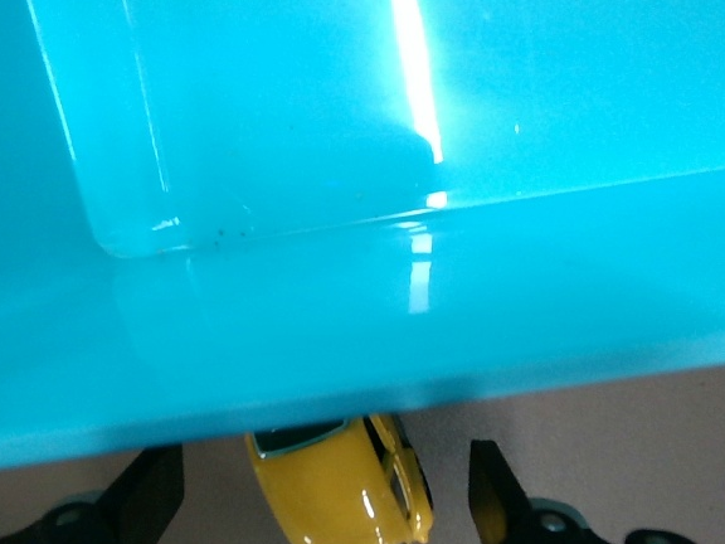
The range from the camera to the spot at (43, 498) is 17.4 cm.
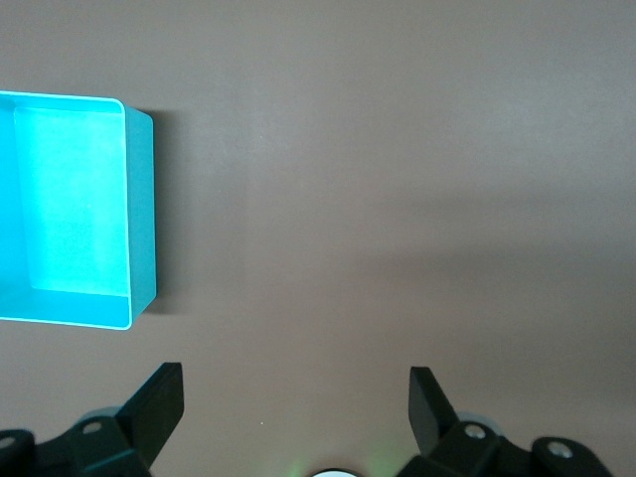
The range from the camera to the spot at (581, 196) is 59.1 cm.
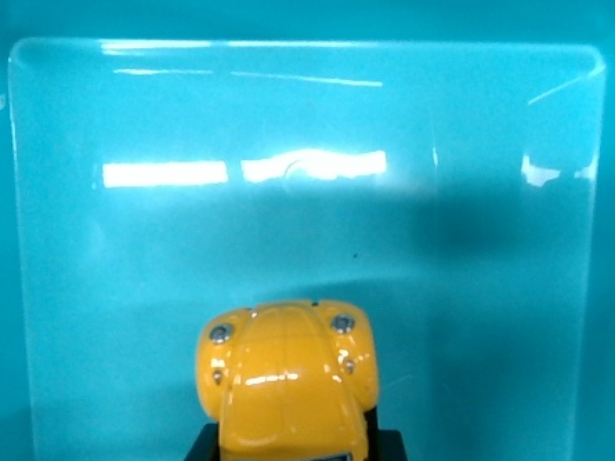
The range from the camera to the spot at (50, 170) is 21.5 cm.
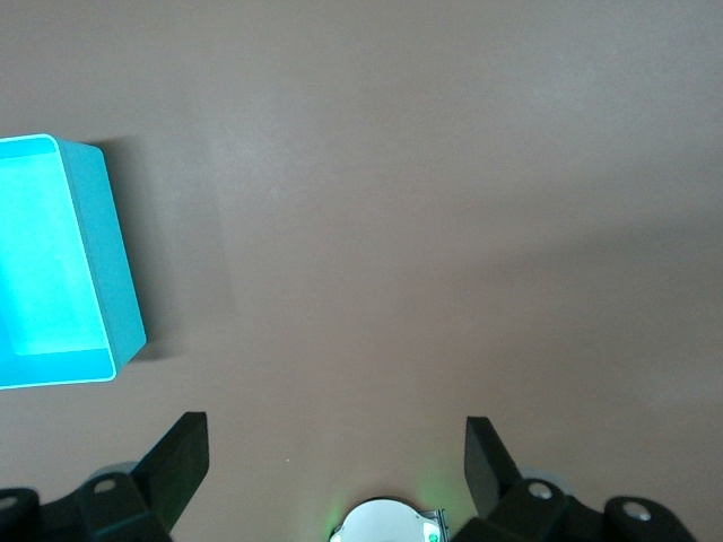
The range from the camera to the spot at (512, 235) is 62.0 cm.
